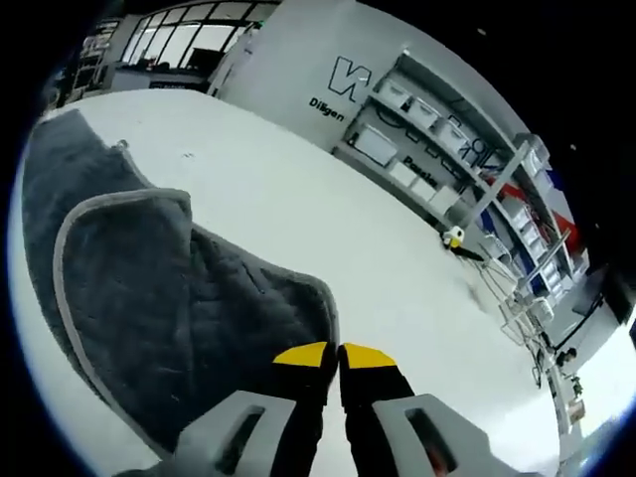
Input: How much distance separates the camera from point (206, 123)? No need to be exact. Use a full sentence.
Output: The camera is separated from point (206, 123) by 0.4m.
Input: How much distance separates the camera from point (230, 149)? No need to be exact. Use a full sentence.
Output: The camera is separated from point (230, 149) by 0.3m.
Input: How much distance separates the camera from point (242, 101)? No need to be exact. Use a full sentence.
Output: The camera is separated from point (242, 101) by 2.0m.
